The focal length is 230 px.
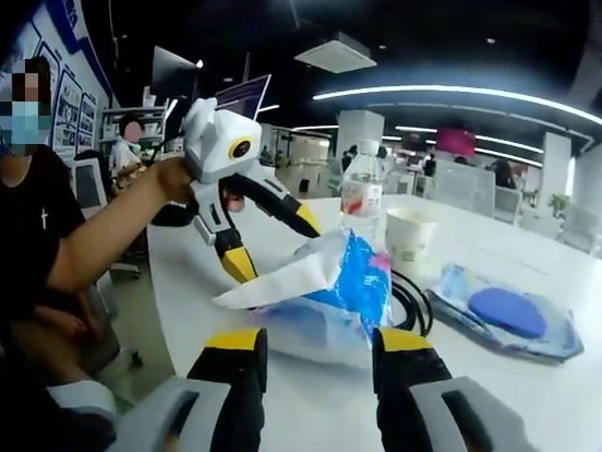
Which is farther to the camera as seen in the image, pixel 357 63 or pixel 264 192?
pixel 357 63

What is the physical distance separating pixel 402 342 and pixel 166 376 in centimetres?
116.1

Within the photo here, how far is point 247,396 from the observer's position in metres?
0.066

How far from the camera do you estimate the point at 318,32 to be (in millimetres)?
2368

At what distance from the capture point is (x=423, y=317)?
0.210 meters

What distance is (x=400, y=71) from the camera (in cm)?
300.1

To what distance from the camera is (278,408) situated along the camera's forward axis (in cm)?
11.6

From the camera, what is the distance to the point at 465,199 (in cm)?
127.5

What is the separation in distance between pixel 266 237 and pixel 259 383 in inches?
13.23

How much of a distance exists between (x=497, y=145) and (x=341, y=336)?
537.3cm

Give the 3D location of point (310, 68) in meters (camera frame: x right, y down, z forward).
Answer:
(0.121, -2.921, 3.573)

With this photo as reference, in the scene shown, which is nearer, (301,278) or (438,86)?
(301,278)

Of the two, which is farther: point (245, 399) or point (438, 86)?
point (438, 86)

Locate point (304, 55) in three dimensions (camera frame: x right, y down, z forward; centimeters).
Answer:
(0.9, -259.7, 282.8)

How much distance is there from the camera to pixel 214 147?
0.211 metres

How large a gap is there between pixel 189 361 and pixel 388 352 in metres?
0.149

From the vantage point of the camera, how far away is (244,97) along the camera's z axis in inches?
25.23

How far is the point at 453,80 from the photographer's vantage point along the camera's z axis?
8.636ft

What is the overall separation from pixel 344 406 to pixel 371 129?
565.9 cm

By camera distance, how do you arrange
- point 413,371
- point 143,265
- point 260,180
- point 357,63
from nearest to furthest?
point 413,371, point 260,180, point 143,265, point 357,63

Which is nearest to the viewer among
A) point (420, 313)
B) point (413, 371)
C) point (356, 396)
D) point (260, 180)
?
point (413, 371)

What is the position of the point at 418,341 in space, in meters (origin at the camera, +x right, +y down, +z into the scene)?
(0.050, 0.051, 0.083)

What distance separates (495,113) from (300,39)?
3962 mm
